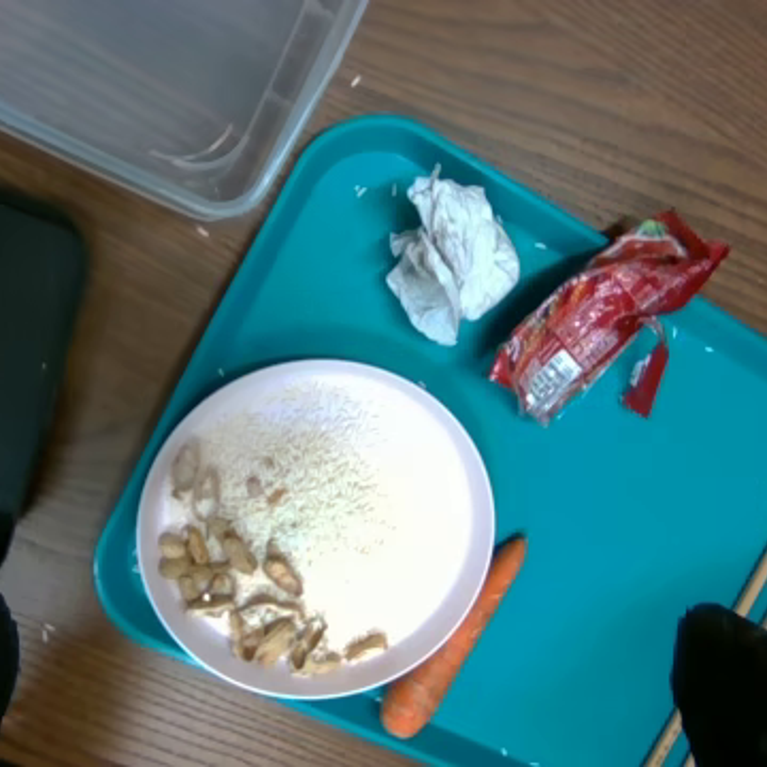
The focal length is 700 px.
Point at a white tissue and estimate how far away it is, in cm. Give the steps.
Pixel: (457, 273)
Edge pixels: (396, 296), (491, 210)
Size in pixels = √((491 - 396)² + (296 - 210)²) = 128 px
Actual size ≈ 6.1 cm
Depth = focal length × actual size / size in pixels = 700 × 6.1 / 128 = 33.4 cm
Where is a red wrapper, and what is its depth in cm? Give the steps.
Pixel: (646, 275)
Edge pixels: (550, 418), (679, 217)
Size in pixels = √((679 - 550)² + (418 - 217)²) = 239 px
Actual size ≈ 12.0 cm
Depth = focal length × actual size / size in pixels = 700 × 12.0 / 239 = 35.1 cm
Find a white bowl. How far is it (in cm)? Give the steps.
Pixel: (446, 467)
Edge pixels: (139, 529), (493, 529)
Size in pixels = 493 - 139 = 354 px
Actual size ≈ 18.5 cm
Depth = focal length × actual size / size in pixels = 700 × 18.5 / 354 = 36.6 cm
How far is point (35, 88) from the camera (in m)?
0.324
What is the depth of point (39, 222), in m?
0.333
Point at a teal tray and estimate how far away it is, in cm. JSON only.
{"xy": [646, 501], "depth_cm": 40.2}
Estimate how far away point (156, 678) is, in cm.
38.3
